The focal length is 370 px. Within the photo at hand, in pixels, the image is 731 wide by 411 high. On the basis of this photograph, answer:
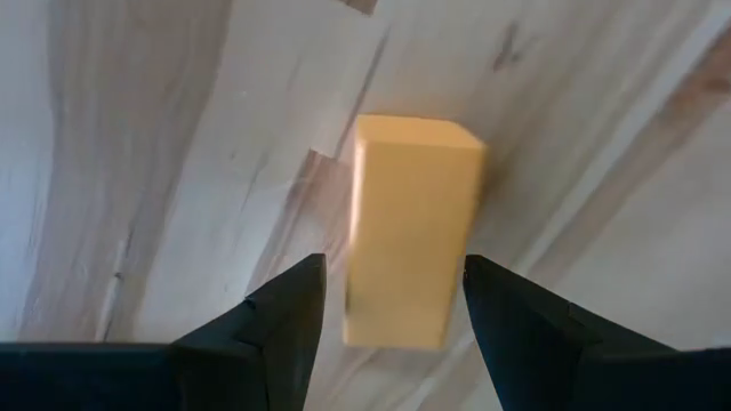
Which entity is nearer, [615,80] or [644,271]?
[615,80]

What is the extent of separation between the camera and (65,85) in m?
0.099

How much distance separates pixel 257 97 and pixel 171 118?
0.083 feet

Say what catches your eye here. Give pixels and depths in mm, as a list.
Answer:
- orange bar block [406, 233]: 91 mm

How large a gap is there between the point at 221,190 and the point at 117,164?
3.1 cm

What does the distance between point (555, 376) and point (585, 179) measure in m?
0.075

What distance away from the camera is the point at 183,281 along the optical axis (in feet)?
0.416

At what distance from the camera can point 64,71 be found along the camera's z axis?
3.86 inches

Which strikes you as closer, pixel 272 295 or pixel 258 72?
pixel 272 295

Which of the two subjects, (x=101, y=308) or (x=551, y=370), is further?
(x=101, y=308)

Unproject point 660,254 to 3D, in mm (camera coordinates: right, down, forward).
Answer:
(105, 16, 131)

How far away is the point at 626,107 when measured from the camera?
4.29 inches

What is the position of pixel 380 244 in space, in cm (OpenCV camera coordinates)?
(0.3, 0.9, 9.2)

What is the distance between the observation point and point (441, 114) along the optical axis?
0.107 meters

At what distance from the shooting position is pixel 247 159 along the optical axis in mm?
110

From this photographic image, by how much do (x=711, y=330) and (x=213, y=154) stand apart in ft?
0.653

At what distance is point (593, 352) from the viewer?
5.8 cm

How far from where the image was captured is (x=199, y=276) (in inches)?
4.97
